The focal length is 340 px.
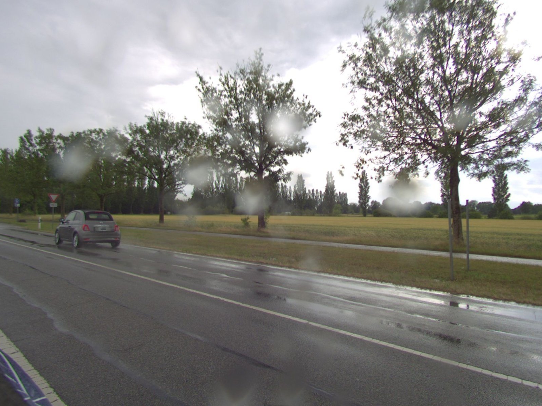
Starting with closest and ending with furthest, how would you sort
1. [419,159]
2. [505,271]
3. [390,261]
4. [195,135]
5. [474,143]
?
[505,271]
[390,261]
[474,143]
[419,159]
[195,135]

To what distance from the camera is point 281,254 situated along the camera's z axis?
41.9 feet

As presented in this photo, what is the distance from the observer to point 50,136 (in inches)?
2032

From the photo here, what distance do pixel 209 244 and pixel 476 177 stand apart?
44.5 feet

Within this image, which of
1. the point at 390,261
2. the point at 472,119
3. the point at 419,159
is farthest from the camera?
the point at 419,159

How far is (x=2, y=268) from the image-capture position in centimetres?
840

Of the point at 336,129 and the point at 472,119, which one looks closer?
the point at 472,119

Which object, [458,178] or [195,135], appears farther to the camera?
[195,135]

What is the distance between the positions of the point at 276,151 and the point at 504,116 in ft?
47.8

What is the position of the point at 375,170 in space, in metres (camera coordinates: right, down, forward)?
(5.47, -1.66, 17.62)

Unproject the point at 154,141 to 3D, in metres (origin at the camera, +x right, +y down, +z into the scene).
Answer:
(-11.28, -5.82, 33.01)

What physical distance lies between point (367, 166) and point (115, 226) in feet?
39.2

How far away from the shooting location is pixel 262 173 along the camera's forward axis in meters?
24.5

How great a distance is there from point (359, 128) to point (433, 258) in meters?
7.48

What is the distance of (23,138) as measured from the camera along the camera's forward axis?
5016 centimetres

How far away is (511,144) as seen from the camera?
1378 cm

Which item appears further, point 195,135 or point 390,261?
point 195,135

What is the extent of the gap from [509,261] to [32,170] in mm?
57108

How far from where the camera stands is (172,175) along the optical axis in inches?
1312

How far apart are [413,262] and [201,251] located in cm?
758

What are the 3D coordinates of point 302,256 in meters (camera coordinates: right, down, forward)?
(1.11, 1.86, 12.00)

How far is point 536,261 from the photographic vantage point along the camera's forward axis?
37.0ft

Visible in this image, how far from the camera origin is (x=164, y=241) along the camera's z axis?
18.6 m
